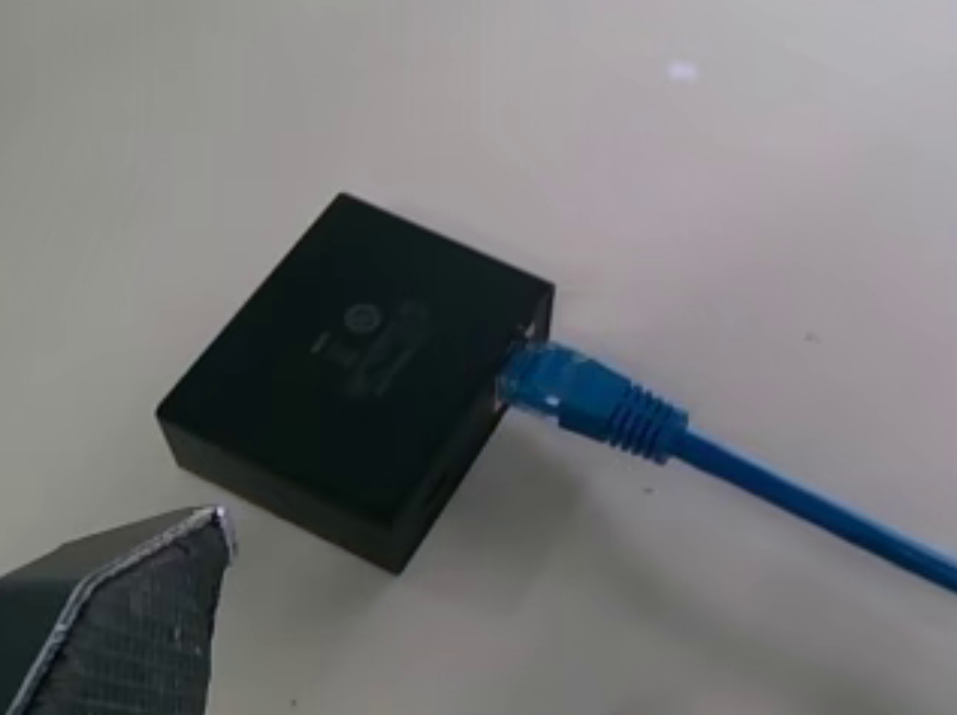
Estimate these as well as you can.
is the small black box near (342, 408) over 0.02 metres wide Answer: yes
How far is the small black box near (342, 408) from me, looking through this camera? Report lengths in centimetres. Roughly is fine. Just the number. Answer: 18
